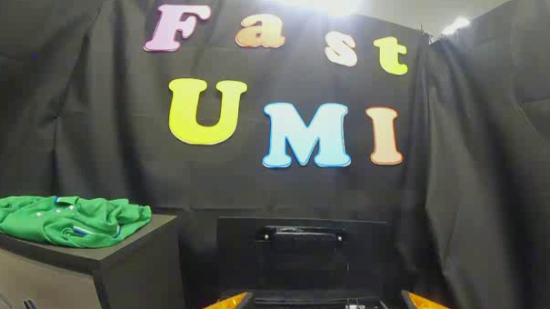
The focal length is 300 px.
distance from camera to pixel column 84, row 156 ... 979 mm
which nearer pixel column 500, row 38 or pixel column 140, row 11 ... Pixel column 500, row 38
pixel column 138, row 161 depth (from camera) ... 1058 mm
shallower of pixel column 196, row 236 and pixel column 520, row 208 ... Pixel column 520, row 208
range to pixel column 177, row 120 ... 1130 mm
